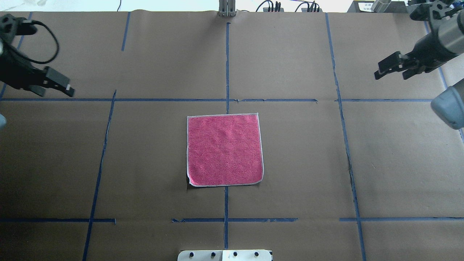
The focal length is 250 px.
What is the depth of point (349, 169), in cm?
81.8
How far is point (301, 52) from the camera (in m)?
0.97
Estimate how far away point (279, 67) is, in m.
0.94
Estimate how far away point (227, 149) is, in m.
0.83
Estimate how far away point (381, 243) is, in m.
0.74
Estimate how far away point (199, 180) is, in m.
0.80
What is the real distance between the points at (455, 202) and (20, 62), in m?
1.22
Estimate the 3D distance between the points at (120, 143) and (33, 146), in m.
0.28
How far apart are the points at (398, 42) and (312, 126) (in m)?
0.51
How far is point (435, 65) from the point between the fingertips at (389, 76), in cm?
13.2
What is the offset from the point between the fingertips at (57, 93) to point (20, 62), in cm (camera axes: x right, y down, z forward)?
1.7, -4.5, -13.6
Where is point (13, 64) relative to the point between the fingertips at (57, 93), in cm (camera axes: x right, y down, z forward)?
1.2, -3.7, -14.5
